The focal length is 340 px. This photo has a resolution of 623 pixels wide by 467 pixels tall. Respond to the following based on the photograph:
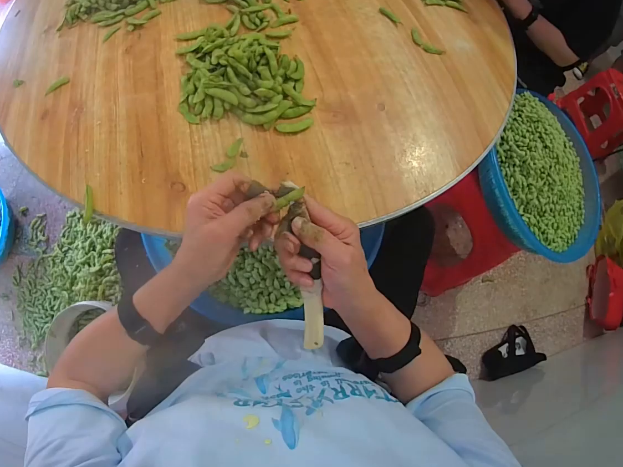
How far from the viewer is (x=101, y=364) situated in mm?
290

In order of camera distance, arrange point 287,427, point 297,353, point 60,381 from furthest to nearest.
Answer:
point 297,353 > point 60,381 > point 287,427

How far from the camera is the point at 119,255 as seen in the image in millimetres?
615

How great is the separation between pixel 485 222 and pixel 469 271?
0.197 metres

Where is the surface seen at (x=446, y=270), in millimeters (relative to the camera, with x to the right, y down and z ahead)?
(406, 113, 954)

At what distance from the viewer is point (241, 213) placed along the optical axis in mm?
312

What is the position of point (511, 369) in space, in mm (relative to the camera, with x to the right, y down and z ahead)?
(809, 524, 1084)

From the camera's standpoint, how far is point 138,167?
15.36 inches

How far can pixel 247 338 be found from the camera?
424 mm

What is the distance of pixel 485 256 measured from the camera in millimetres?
823

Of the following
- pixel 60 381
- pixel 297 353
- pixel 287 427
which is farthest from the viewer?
pixel 297 353

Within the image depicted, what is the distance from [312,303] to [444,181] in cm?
25.0

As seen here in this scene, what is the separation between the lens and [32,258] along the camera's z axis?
39.61 inches

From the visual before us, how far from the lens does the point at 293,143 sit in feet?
1.396

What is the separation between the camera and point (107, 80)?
16.22 inches

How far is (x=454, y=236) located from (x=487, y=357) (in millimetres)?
489

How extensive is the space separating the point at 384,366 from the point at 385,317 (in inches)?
2.85

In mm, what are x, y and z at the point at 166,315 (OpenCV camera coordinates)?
(-144, 86, 319)

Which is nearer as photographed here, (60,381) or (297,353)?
(60,381)

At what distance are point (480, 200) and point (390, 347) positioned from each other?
1.778 ft

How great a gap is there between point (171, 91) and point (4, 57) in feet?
1.383
